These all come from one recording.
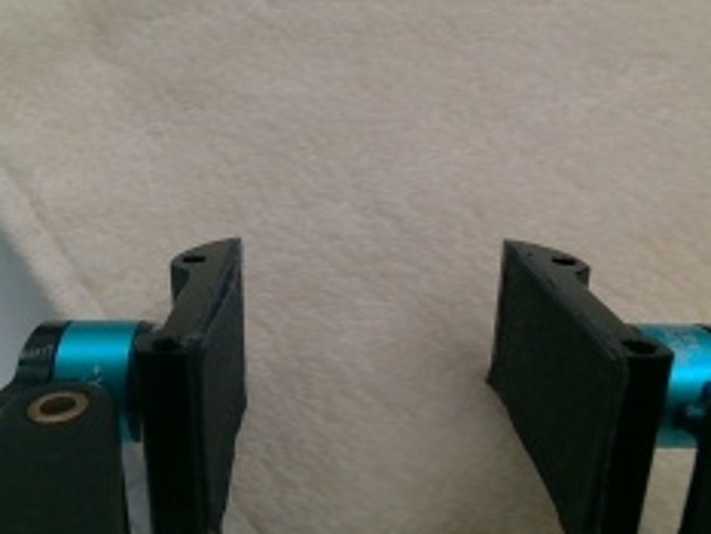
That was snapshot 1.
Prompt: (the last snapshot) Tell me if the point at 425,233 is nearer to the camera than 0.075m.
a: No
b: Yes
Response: a

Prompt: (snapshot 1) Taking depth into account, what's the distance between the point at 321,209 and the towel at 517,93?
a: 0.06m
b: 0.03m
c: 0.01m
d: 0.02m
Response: a

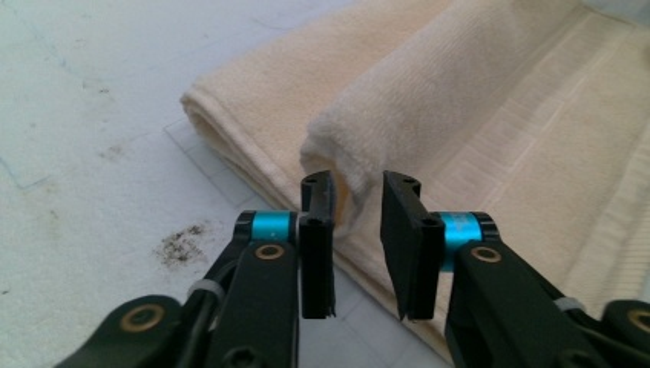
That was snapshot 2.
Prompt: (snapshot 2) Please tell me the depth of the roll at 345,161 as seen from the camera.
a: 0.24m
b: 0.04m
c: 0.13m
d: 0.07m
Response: c

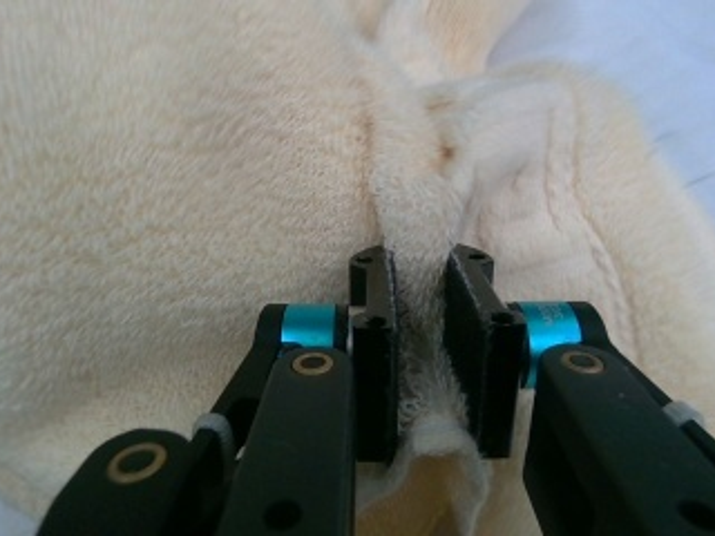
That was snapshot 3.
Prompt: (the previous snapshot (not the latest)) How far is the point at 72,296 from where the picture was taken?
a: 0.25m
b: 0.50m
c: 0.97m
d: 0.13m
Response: d

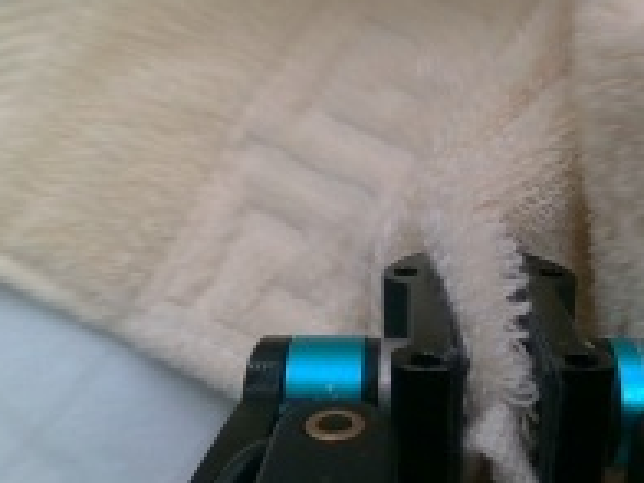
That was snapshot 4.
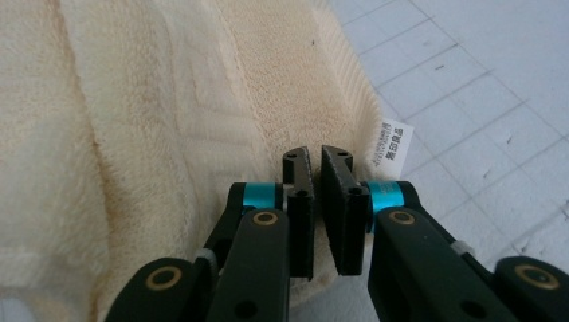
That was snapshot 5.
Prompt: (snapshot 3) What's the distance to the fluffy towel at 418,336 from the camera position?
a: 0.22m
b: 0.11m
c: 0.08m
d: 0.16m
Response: b

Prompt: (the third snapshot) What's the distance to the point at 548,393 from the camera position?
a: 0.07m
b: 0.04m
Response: a

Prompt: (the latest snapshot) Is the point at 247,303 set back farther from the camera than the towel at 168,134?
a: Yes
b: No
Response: b

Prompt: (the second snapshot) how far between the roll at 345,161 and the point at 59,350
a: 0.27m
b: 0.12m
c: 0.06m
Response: b

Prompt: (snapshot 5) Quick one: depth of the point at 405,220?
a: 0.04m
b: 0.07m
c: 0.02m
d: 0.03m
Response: b

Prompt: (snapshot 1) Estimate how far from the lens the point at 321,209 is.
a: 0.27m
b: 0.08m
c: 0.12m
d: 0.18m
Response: c

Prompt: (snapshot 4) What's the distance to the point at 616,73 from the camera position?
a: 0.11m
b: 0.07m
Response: a

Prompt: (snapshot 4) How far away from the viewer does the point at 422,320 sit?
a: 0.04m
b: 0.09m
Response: b

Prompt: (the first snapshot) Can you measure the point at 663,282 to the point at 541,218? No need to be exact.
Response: 0.02m.

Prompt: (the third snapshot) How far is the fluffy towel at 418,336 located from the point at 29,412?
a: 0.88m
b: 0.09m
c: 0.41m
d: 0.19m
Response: b

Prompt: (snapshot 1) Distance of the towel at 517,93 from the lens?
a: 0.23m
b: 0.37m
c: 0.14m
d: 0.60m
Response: c

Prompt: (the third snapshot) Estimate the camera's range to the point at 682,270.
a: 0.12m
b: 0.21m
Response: a

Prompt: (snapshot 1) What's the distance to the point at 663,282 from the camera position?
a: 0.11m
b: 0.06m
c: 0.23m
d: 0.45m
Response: a

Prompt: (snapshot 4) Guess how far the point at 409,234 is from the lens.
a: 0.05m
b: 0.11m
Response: b

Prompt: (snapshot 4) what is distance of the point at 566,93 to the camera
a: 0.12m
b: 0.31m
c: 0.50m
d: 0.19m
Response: a

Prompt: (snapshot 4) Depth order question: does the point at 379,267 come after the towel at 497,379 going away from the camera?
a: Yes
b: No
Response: a

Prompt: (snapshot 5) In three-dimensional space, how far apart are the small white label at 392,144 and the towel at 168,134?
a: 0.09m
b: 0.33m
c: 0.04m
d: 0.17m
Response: a

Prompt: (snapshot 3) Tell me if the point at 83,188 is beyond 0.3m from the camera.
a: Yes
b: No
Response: b

